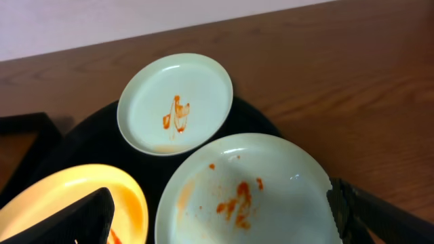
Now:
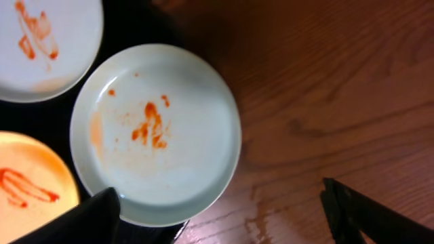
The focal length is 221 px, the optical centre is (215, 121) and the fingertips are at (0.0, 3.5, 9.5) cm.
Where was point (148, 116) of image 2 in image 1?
[240, 193]
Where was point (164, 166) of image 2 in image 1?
out of view
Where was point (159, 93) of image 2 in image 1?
[255, 175]
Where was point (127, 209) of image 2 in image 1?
out of view
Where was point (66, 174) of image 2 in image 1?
[142, 226]
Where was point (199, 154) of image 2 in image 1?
out of view
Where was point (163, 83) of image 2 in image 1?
[262, 168]
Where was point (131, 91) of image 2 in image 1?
[230, 168]
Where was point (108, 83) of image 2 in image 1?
[212, 158]
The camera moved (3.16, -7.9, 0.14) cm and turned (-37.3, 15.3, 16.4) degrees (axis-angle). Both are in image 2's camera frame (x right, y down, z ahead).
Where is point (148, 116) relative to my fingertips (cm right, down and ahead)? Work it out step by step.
Match in image 1: (240, 193)
Lens distortion: small
Corrected for the turn = (240, 193) rotated by (37.3, -15.3, -16.4) degrees = (177, 44)
Parallax in y = 44 - 116 = -72 px
Pixels from centre = 44 - 121 = -77 px
Depth = (focal length * move down - pixels from centre * move ahead) / parallax = (221 * (-7.9) - (-77) * 0.14) / (-72) = (-1745.9 - (-10.78)) / (-72) = -1735.12 / (-72) = 24.1 cm
Right of the camera = (x - centre x) * depth / focal length = (148 - 215) * 24.1 / 221 = -7.3 cm
Down from the camera = (y - centre y) * depth / focal length = (116 - 121) * 24.1 / 221 = -0.5 cm
From the fingertips = (right, down, depth) - fingertips = (-7.3, -0.5, 24.1) - (0.0, 3.5, 9.5) = (-7.3, -4.0, 14.6) cm
Between the fingers? no
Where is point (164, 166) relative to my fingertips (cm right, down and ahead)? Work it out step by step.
Match in image 1: out of view, so can't triangulate
Depth by eye: about 24.2 cm
Right of the camera = (x - centre x) * depth / focal length = (164 - 215) * 24.2 / 221 = -5.6 cm
Down from the camera = (y - centre y) * depth / focal length = (166 - 121) * 24.2 / 221 = 4.9 cm
From the fingertips = (right, down, depth) - fingertips = (-5.6, 4.9, 24.2) - (0.0, 3.5, 9.5) = (-5.6, 1.4, 14.7) cm
Between the fingers? no
